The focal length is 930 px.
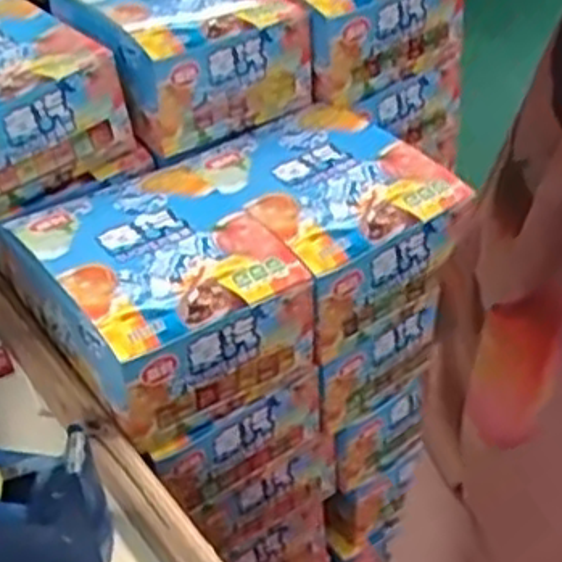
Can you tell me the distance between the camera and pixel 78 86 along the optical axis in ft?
2.334

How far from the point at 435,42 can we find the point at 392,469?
1.274 feet

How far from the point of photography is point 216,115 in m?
0.777

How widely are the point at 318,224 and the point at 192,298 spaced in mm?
118

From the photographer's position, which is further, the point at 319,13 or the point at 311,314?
the point at 319,13

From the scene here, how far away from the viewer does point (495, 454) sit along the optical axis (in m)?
0.289

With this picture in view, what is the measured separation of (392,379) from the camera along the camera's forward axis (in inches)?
30.47

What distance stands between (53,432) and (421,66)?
471 mm

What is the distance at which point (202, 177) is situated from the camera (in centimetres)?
73.5

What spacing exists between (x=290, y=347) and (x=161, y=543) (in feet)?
0.594

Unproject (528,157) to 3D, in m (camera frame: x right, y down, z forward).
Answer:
(0.069, -0.034, 0.262)

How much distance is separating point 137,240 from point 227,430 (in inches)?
5.95

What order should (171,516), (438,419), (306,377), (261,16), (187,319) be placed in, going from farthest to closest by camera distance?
(261,16), (306,377), (187,319), (171,516), (438,419)

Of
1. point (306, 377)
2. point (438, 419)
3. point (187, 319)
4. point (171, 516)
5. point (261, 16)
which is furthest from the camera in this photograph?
point (261, 16)

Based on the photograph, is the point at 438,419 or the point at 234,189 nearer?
the point at 438,419

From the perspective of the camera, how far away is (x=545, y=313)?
0.266m

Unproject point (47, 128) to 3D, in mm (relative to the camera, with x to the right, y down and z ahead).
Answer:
(-178, -116, 710)

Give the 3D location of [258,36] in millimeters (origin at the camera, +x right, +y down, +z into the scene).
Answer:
(-19, -197, 760)

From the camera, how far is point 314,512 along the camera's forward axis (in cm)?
81.7

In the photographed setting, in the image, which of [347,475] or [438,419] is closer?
[438,419]

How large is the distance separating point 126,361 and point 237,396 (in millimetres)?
103

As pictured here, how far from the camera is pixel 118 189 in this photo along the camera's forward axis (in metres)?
0.733

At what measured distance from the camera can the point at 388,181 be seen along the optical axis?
71.3 centimetres
